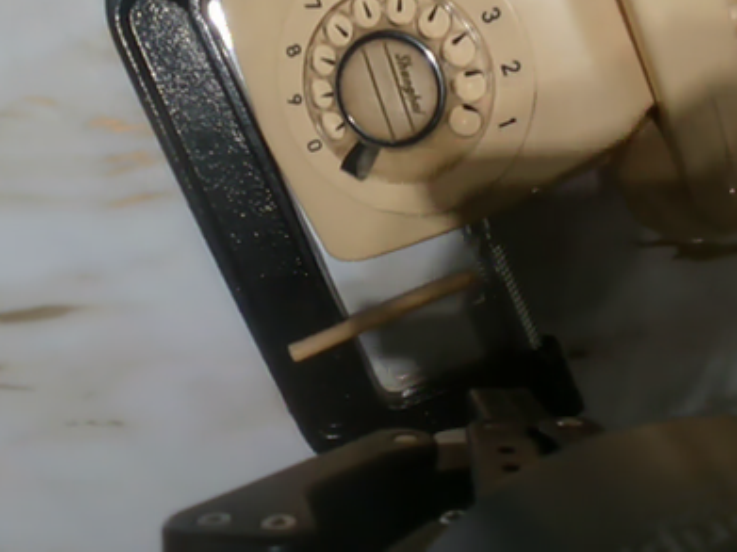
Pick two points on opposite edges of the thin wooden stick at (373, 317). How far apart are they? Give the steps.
Physical span ≈ 10.0 cm
Edge pixels: (291, 353), (476, 273)
Apparent span = √((476 - 291)² + (353 - 273)²) = 202 px
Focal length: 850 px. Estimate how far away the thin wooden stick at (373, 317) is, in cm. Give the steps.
Depth = focal length · physical span / apparent span = 850 · 10.0 / 202 = 42.1 cm
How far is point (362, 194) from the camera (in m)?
0.36
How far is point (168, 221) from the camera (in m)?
0.42
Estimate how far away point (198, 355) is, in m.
0.43
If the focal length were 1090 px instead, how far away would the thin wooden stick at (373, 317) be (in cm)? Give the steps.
Depth = focal length · physical span / apparent span = 1090 · 10.0 / 202 = 54.0 cm
